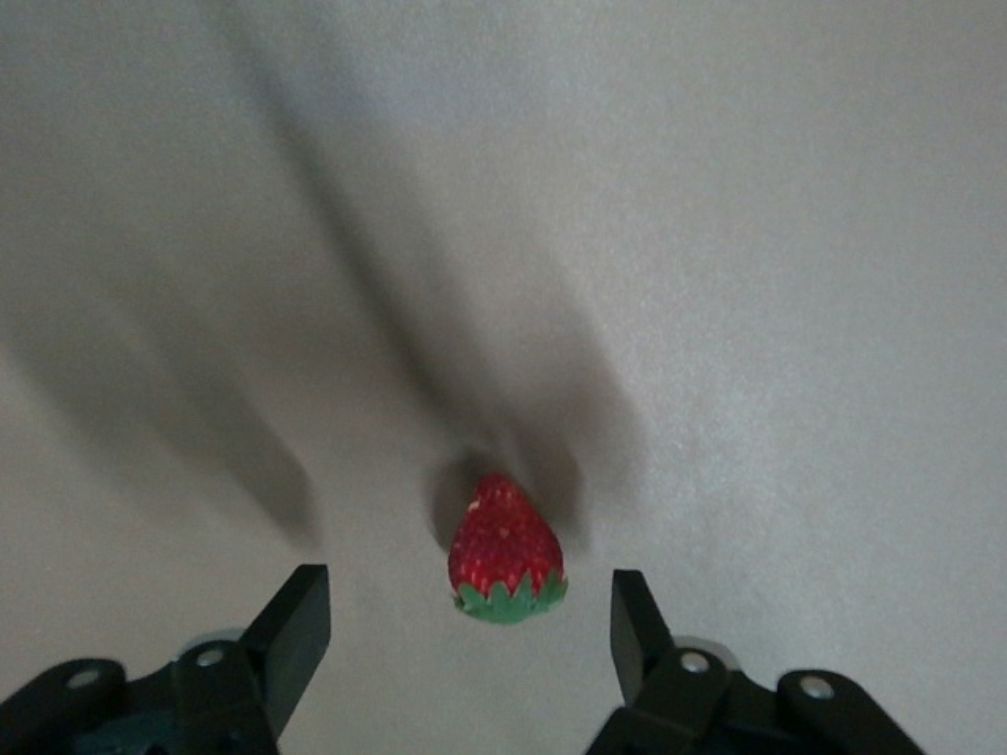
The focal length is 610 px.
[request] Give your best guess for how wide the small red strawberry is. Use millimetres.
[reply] 28 mm
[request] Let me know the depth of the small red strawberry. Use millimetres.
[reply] 148 mm
